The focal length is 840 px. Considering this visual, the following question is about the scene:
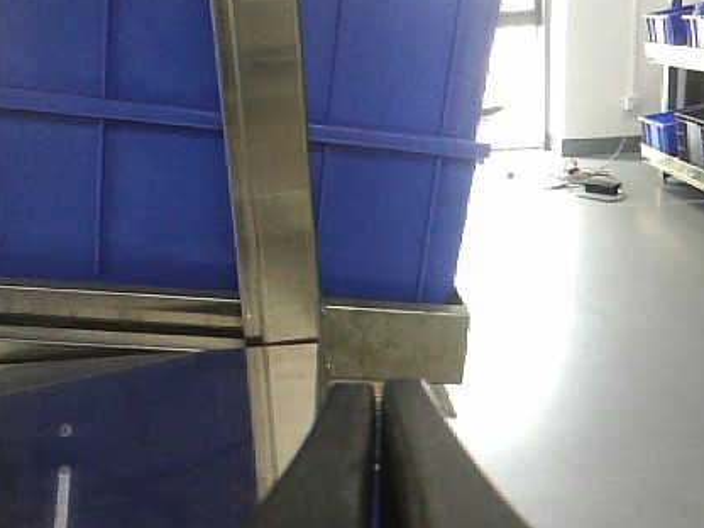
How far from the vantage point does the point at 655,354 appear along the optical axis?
273.4 centimetres

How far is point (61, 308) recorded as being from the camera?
0.708m

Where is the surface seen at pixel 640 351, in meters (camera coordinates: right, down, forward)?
(0.957, 0.290, 2.769)

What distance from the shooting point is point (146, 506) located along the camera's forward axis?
460 mm

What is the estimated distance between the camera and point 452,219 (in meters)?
0.763

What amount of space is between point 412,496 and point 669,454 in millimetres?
2299

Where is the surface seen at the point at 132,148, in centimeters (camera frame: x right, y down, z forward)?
(-18.6, -9.9, 71.3)

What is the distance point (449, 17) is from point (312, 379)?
324 millimetres

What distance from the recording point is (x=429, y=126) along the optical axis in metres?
0.729

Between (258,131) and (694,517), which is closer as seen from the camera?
(258,131)

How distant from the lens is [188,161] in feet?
2.353

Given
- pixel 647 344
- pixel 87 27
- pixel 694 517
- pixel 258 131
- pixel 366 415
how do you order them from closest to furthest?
pixel 366 415 → pixel 258 131 → pixel 87 27 → pixel 694 517 → pixel 647 344

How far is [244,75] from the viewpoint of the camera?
24.24 inches

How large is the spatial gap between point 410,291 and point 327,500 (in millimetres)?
694

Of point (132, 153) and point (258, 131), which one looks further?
point (132, 153)

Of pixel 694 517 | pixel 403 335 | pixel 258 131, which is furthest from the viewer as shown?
pixel 694 517

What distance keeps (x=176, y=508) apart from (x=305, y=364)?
8.41 inches

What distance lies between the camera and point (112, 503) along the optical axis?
0.464 meters

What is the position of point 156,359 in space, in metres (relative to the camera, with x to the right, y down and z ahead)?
(-0.152, 0.074, 0.658)

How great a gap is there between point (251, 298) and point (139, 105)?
18.5 cm

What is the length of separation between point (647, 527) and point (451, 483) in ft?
6.646

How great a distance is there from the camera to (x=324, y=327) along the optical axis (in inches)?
27.71
